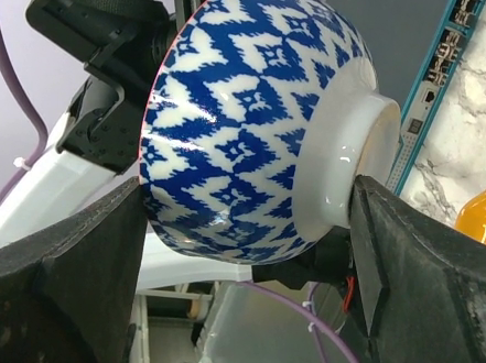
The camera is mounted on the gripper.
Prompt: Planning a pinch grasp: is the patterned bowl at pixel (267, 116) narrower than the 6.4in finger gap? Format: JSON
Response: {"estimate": true}

